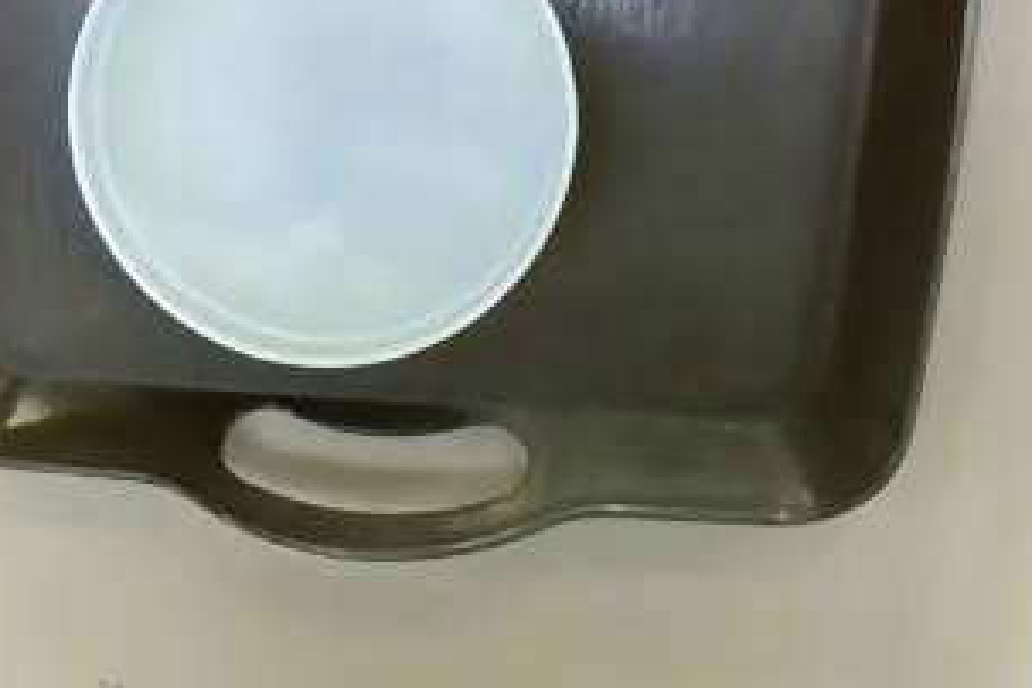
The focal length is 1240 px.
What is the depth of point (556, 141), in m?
0.268
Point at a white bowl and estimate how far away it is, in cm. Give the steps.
Location: (321, 90)
Edge pixels: (69, 115), (577, 115)
Size in pixels = 577 - 69 = 508 px
Physical size: about 11.5 cm
Depth = focal length * physical size / size in pixels = 1240 * 11.5 / 508 = 28.1 cm
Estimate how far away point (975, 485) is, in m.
0.348
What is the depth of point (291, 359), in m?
0.285
